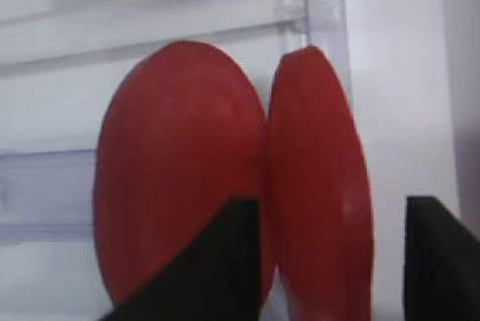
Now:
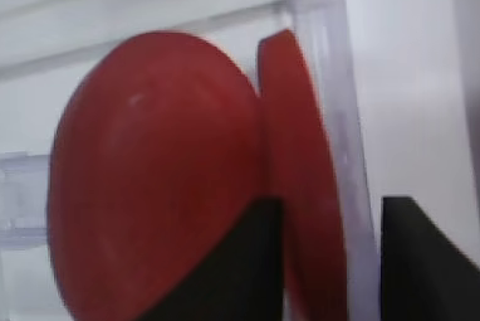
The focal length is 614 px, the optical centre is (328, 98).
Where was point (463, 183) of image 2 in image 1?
[446, 196]
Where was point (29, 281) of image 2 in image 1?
[6, 279]
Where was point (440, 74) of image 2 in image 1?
[431, 98]
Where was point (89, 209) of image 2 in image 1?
[129, 198]
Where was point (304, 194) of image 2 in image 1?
[334, 191]
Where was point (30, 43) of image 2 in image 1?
[28, 44]
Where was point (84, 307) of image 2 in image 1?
[119, 288]
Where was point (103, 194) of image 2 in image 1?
[141, 185]
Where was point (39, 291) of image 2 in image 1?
[16, 289]
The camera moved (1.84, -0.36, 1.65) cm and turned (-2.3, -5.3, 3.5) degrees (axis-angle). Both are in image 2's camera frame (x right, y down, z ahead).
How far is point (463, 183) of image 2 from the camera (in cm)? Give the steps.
In image 1: (446, 196)
Lens distortion: small
Corrected for the turn = (446, 196) rotated by (2.3, 5.3, -3.5) degrees = (510, 164)
Shift in x = 510 − 463 = 47 px
Pixels from centre = 510 − 328 = 182 px
Depth = (focal length × move right − pixels from centre × move ahead) / shift = (614 × 1.84 − 182 × 1.65) / 47 = (1129.76 − 300.3) / 47 = 829.46 / 47 = 17.6 cm
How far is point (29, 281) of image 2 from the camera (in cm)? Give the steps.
In image 1: (6, 279)
Lens distortion: small
Corrected for the turn = (6, 279) rotated by (2.3, 5.3, -3.5) degrees = (88, 262)
Shift in x = 88 − 29 = 59 px
Pixels from centre = 88 − 328 = -240 px
Depth = (focal length × move right − pixels from centre × move ahead) / shift = (614 × 1.84 − (-240) × 1.65) / 59 = (1129.76 − (-396)) / 59 = 1525.76 / 59 = 25.9 cm
